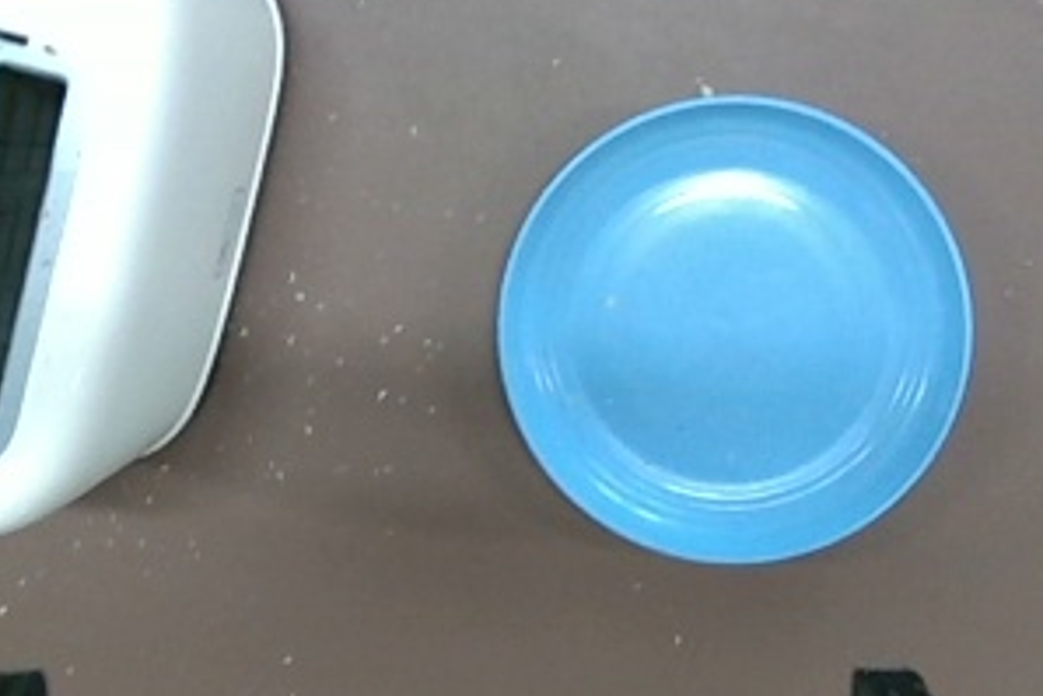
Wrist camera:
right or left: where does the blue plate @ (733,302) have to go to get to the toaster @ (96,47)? left
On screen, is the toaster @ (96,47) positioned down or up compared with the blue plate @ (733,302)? up
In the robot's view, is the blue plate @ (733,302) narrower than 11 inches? yes
